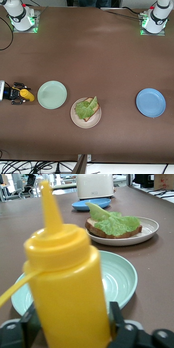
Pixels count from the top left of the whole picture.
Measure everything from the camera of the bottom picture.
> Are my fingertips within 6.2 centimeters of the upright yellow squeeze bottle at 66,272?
no
